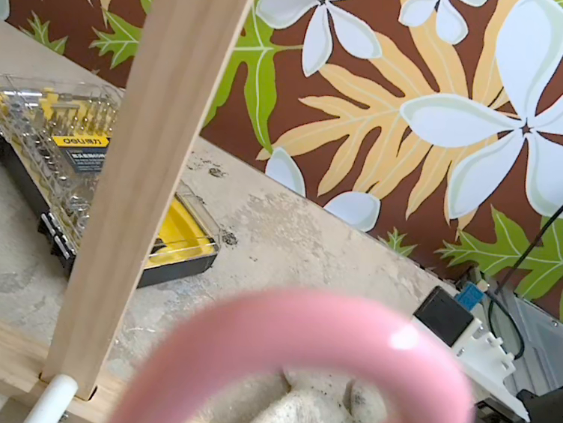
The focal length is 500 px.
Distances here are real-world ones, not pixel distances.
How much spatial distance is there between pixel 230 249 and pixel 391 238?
30.8 cm

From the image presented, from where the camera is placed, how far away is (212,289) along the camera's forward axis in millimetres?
413

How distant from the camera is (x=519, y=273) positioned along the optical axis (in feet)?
2.235

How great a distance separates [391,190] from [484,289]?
0.182 meters

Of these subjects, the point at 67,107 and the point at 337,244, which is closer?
the point at 67,107

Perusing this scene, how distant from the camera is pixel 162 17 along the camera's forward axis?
0.556 feet

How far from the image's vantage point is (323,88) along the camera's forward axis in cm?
61.5

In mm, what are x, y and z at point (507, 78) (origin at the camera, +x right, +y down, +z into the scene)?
(261, -141, 567)

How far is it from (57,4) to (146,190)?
517 millimetres

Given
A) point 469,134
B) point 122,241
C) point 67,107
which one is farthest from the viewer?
point 469,134

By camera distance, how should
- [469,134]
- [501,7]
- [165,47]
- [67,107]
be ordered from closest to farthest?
[165,47] < [67,107] < [501,7] < [469,134]

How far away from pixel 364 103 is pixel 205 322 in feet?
1.914

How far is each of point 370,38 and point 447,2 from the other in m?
0.089

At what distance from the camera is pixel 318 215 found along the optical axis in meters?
0.587

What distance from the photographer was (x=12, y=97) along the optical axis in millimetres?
413

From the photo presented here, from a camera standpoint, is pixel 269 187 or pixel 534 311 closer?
pixel 269 187

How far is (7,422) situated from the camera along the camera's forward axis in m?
0.268

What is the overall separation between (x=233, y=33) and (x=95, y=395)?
212 millimetres

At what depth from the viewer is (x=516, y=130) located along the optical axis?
1.940 ft

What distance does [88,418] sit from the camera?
0.907ft

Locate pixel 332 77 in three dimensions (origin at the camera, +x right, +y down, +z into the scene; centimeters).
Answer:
(6.5, -14.5, 60.8)

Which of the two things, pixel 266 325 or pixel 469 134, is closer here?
pixel 266 325

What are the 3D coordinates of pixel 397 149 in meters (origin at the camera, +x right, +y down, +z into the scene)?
(0.149, -0.071, 0.632)
